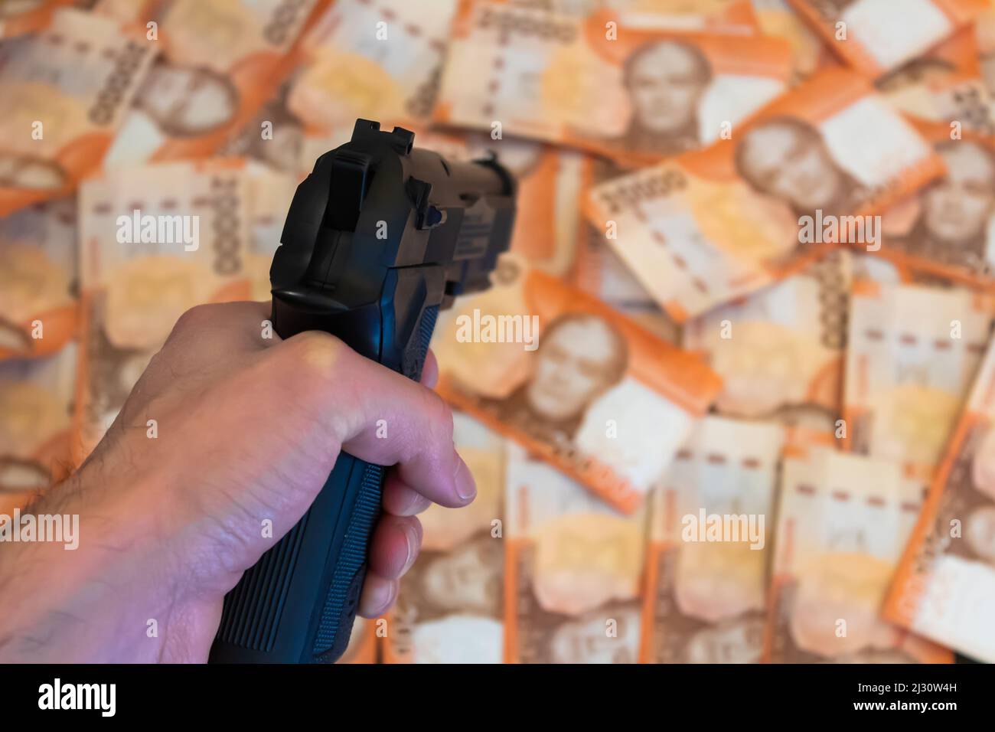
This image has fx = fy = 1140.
Can I get the width of the black pistol? Roughly is fine. Spell it out.
Answer: Thirty-eight millimetres.
What does the orange banknote located at column 763, row 194 measure across? Roughly is fine. Spell it out.
Answer: Sixty-two millimetres.
please estimate depth for the orange banknote located at column 763, row 194
Roughly is fine. Spell it out.
Answer: Four hundred fifty-seven millimetres.
